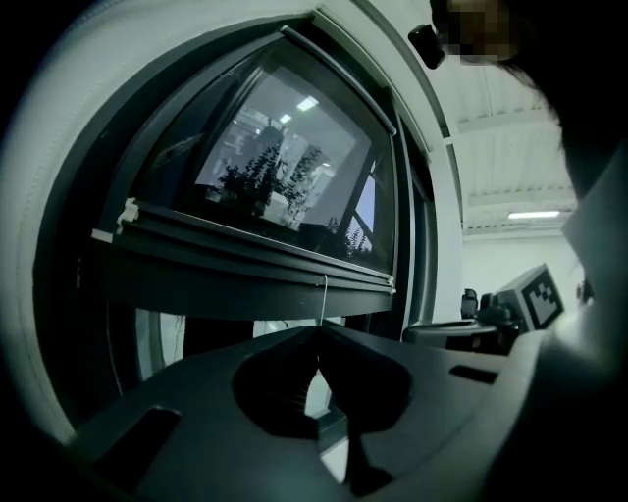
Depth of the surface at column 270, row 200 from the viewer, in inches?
9.4 in.
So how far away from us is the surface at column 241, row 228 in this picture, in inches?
8.1 in.
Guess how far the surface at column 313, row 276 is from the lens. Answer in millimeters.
268 mm.
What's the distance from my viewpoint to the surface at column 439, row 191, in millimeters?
1094 mm.
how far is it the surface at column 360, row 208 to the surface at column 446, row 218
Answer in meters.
1.195 m.
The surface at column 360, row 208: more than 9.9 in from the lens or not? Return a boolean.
True
